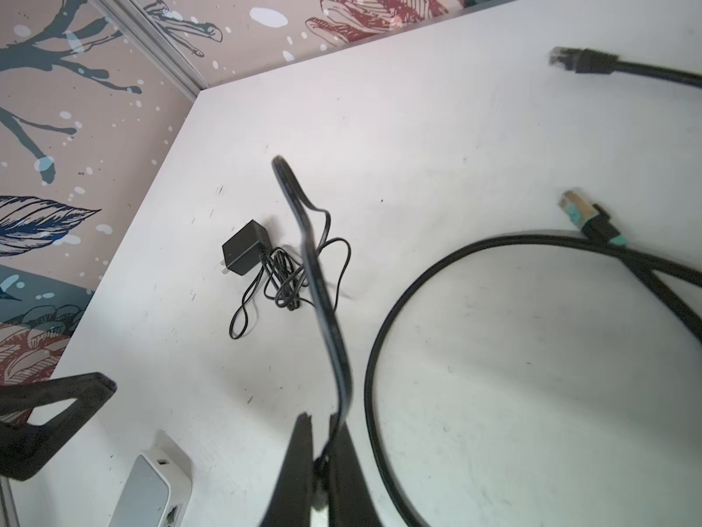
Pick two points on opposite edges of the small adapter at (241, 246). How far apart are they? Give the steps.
Real size ≈ 4.1 cm
Endpoints: (232, 236), (256, 264)
Size in pixels = √((256 − 232)² + (264 − 236)²) = 37 px
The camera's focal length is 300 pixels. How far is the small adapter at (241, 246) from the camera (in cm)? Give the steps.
Distance = focal length × real size ÷ size in pixels = 300 × 4.1 ÷ 37 = 33.2 cm
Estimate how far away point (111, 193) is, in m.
0.59
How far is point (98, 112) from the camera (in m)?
0.55
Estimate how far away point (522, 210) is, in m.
0.21
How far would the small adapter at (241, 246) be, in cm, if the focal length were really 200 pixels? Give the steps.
Distance = focal length × real size ÷ size in pixels = 200 × 4.1 ÷ 37 = 22.2 cm
